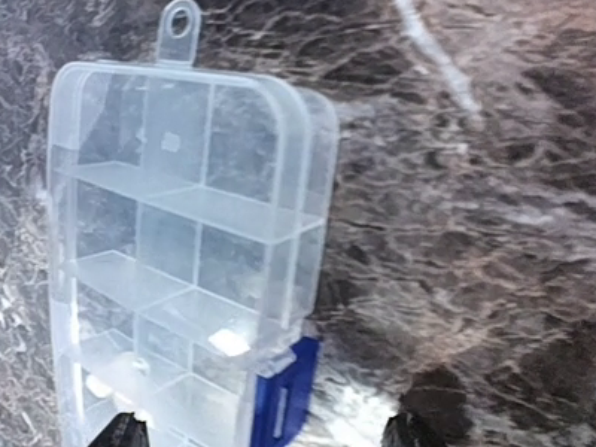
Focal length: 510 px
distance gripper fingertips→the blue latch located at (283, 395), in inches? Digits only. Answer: 0.4
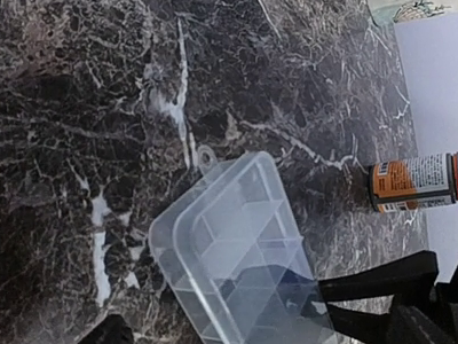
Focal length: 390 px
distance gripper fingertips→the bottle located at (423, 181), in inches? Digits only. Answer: 12.3
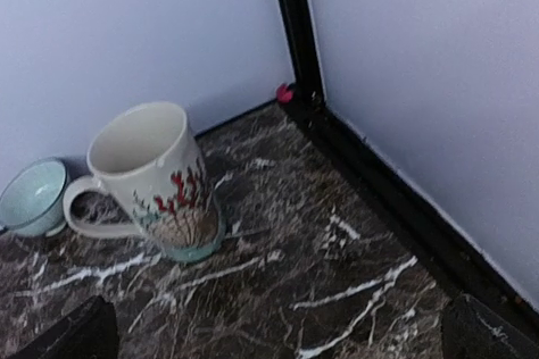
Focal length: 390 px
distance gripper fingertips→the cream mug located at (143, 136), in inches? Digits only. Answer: 11.2
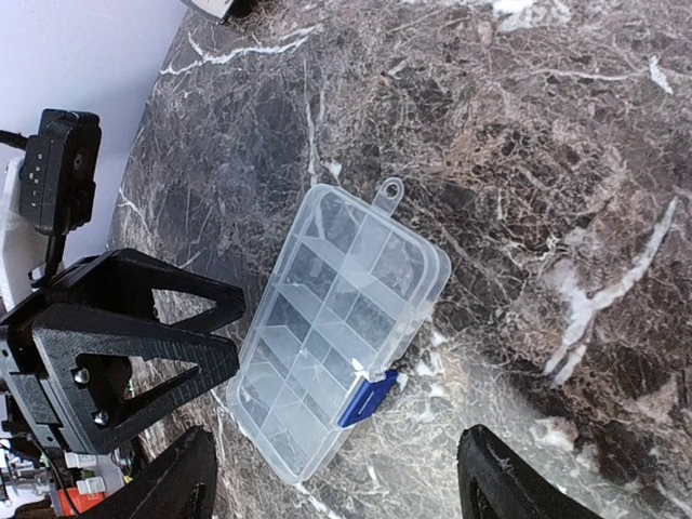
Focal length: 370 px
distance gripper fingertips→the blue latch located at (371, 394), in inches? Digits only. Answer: 1.6
